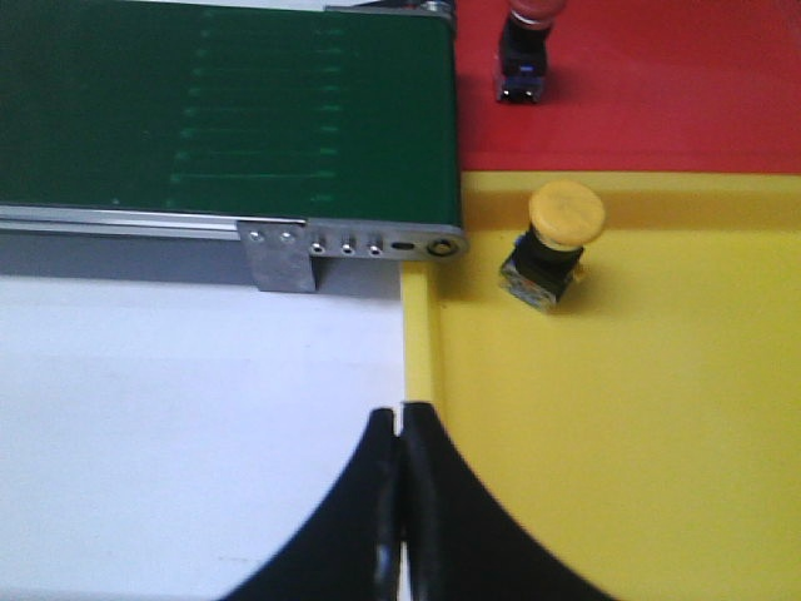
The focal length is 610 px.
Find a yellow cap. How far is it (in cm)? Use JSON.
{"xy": [568, 215], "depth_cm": 29.7}
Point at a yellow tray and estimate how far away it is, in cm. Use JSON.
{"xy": [627, 418], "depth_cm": 32.9}
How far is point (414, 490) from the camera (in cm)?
8.5
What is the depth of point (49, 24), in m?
0.354
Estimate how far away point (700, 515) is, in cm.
30.7
